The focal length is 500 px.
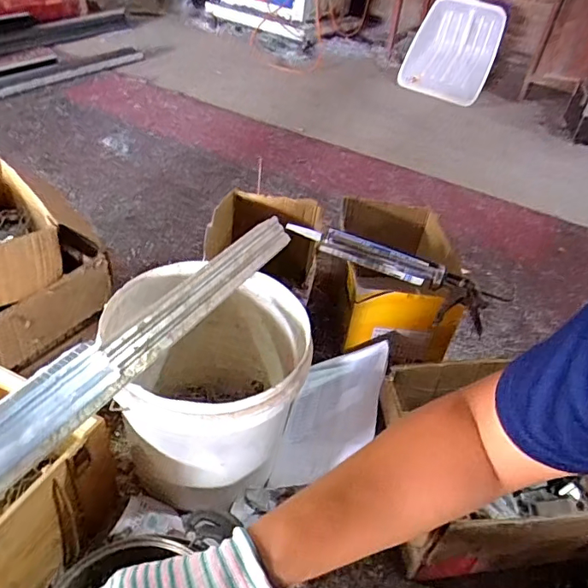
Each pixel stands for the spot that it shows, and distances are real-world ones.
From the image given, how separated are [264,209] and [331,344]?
35.3 centimetres

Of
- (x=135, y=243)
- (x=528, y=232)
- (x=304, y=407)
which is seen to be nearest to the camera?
(x=304, y=407)

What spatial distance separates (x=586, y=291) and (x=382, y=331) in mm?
821

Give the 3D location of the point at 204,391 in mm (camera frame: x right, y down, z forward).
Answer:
(-172, 189, 972)

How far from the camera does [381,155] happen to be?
209.2cm

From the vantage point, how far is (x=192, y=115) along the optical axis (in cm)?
227.0

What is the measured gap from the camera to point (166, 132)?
6.846 ft

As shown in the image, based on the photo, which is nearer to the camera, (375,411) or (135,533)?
(135,533)

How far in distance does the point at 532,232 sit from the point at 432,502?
4.834 feet

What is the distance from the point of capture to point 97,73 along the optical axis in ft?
8.36

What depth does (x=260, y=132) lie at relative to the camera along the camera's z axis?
2.16 m

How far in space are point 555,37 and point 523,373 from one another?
2480mm

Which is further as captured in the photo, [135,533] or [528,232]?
[528,232]

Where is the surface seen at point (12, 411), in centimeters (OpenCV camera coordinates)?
(-27.8, 11.6, 49.8)

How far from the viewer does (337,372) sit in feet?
3.37

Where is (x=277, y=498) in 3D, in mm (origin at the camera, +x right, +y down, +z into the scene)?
(-28, 342, 842)

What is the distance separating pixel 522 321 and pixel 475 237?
39.6 centimetres

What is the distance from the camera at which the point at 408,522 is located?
0.40 meters

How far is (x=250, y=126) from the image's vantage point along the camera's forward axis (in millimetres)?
2157

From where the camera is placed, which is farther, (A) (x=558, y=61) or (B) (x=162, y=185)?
(A) (x=558, y=61)

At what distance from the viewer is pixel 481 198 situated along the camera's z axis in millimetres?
1855

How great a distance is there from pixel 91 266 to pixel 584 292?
4.376ft

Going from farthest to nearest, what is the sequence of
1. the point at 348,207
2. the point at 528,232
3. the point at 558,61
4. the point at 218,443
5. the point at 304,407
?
1. the point at 558,61
2. the point at 528,232
3. the point at 348,207
4. the point at 304,407
5. the point at 218,443
